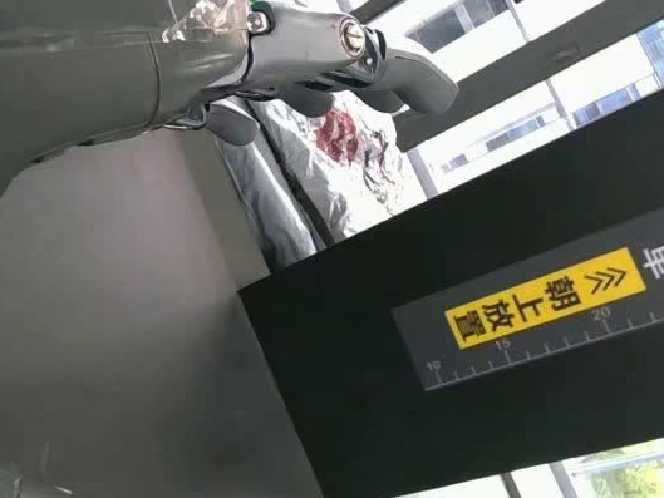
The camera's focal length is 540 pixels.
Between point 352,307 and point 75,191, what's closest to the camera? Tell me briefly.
Of point 352,307 and point 75,191, the one in front from the camera's view is point 75,191.
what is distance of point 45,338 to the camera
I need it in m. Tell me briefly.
The distance from the camera to point 45,338 is 0.215 meters.
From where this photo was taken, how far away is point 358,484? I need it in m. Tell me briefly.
The camera is separated from point 358,484 by 0.327 meters.
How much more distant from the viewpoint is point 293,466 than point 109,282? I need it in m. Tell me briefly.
Behind point 109,282, at a greater camera distance, sits point 293,466, by 0.069 meters.
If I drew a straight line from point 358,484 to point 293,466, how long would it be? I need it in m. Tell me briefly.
A straight line from point 358,484 to point 293,466 would be 0.041 meters long.
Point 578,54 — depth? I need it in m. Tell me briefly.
From where the picture was taken, point 578,54 is about 2.083 meters away.
